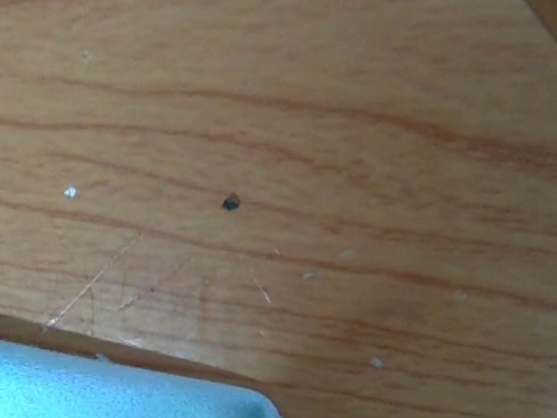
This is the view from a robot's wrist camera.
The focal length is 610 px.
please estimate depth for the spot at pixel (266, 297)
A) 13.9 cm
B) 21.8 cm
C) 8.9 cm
C)
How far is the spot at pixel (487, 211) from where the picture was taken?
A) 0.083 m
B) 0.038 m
A)
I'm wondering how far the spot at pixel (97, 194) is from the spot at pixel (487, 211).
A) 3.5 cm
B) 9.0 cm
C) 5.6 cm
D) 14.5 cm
C)
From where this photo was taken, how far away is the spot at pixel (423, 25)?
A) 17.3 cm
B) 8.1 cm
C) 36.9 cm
B)
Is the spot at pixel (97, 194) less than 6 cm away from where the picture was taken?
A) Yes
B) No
B)
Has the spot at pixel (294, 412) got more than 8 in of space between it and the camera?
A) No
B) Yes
A)
